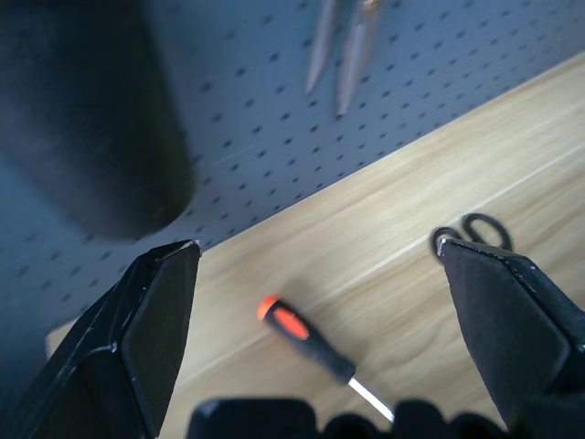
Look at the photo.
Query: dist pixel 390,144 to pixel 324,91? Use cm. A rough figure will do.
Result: 11 centimeters
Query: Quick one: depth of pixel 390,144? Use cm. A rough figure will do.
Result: 36 centimeters
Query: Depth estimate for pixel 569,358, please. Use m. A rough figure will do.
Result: 0.06 meters
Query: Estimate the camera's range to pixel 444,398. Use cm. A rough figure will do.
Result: 26 centimeters
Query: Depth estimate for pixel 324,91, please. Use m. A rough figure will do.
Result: 0.27 meters
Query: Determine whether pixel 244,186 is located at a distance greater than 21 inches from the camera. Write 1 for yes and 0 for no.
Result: 0
